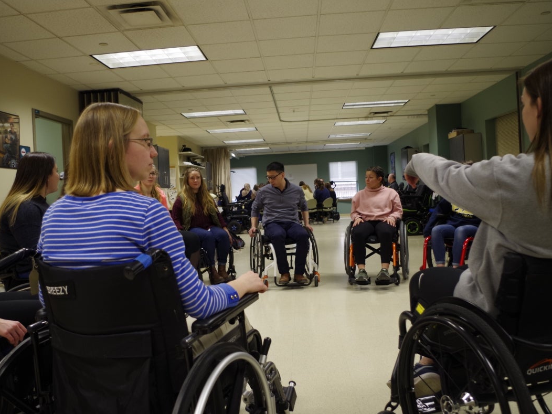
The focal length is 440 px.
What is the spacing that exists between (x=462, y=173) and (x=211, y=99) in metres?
7.02

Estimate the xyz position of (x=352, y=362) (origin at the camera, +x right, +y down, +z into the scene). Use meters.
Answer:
(0.39, 0.80, 2.27)

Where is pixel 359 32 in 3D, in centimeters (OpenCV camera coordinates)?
(91, -193, 491)

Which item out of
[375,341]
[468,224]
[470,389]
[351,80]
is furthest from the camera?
[351,80]

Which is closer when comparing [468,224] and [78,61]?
[468,224]

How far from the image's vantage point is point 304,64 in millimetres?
6018

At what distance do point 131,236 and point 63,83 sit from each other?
6400mm

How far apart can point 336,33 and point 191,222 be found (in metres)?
2.62

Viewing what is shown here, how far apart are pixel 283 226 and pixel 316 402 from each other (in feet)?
8.36

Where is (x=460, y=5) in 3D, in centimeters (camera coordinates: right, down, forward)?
(180, -197, 438)

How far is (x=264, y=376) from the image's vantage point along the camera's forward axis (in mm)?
1175

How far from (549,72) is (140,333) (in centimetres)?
112

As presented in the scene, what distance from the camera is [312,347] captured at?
2535 mm

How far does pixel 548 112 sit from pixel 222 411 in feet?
3.42

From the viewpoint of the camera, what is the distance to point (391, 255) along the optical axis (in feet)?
13.6

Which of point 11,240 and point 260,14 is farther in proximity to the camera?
point 260,14

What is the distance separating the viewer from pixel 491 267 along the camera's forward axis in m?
1.15

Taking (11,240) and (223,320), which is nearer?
(223,320)

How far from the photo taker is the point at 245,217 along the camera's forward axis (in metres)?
9.84

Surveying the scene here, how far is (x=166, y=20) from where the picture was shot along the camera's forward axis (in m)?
4.33

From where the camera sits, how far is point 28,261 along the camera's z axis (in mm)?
2042

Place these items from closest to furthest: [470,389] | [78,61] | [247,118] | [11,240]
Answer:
[470,389] → [11,240] → [78,61] → [247,118]

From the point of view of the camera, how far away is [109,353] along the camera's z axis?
0.94 meters
